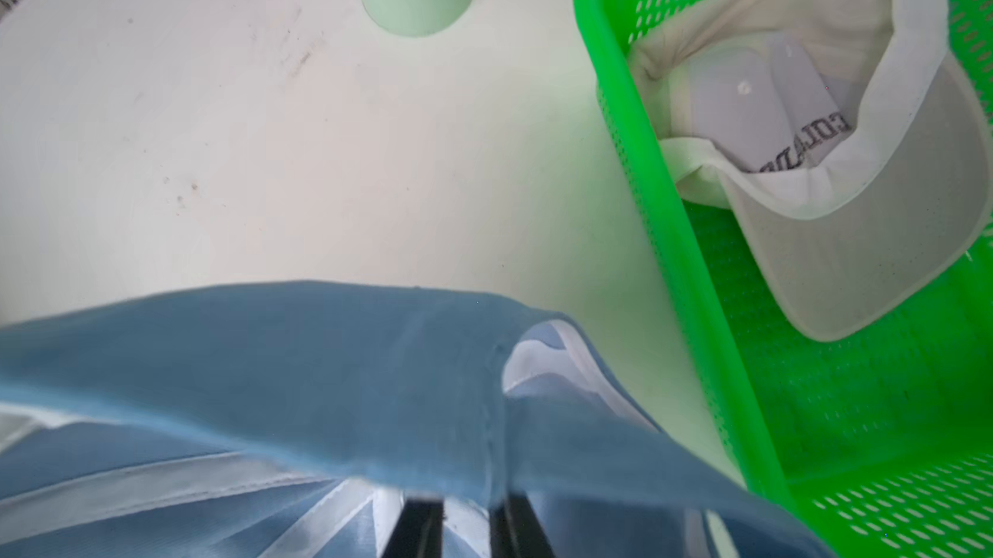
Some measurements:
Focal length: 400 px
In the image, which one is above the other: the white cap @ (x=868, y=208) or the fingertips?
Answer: the white cap @ (x=868, y=208)
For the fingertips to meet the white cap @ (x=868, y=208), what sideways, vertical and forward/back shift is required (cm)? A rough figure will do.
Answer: right 27; up 0; forward 19
